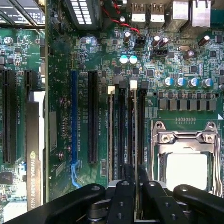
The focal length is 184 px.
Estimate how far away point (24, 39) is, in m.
0.181
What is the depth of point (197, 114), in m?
0.192
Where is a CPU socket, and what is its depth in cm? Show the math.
Position in the image: (186, 163)
Endpoints: (150, 158), (220, 158)
Apparent size = 220 − 150 = 70 px
True size ≈ 7.5 cm
Distance from the camera = focal length × true size ÷ apparent size = 184 × 7.5 ÷ 70 = 19.7 cm
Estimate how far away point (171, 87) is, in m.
0.190
